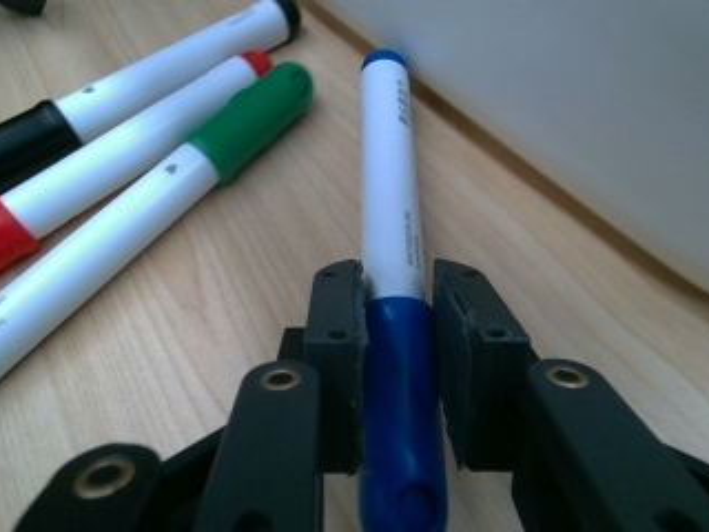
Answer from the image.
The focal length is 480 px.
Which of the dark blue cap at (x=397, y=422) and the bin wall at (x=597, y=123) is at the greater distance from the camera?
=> bin wall
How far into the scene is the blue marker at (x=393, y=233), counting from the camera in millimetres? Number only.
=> 104
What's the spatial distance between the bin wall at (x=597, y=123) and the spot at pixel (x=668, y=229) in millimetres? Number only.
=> 31
